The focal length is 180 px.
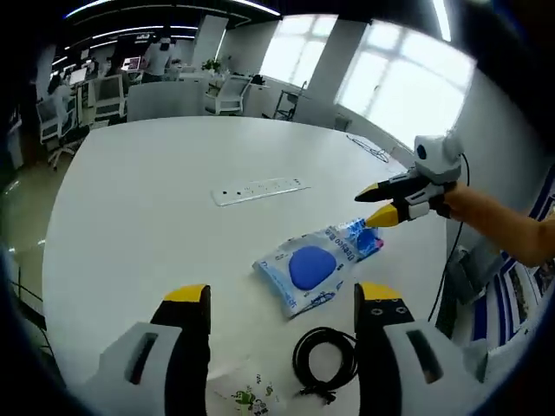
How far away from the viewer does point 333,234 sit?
0.40 metres

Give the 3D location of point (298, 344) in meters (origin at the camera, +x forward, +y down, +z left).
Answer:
(0.211, 0.204, -0.024)

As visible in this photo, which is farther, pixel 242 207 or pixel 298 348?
pixel 242 207

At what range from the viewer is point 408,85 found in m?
1.58

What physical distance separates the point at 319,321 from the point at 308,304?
39 millimetres

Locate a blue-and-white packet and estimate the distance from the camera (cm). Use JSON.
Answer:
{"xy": [316, 264], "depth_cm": 32.7}

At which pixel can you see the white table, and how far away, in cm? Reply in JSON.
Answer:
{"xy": [156, 208], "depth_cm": 30.5}

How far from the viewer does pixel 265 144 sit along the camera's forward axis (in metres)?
0.69

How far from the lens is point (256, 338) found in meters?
0.20

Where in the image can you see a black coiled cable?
[325,360]

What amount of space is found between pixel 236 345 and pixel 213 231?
0.667 feet

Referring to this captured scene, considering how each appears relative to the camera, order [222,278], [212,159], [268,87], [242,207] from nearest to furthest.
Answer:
[222,278]
[242,207]
[212,159]
[268,87]

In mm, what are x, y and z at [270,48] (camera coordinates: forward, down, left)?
(3112, -3703, 296)

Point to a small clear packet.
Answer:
(247, 395)

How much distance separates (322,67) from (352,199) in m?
2.96

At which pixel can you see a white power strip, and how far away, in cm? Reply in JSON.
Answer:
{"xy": [260, 188], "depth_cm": 46.3}

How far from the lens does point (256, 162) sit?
0.56m

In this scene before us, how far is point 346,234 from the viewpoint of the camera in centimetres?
40.6

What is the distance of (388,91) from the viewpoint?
6.035 ft

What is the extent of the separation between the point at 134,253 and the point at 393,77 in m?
2.95

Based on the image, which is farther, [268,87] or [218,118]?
[268,87]

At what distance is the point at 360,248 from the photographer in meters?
0.40
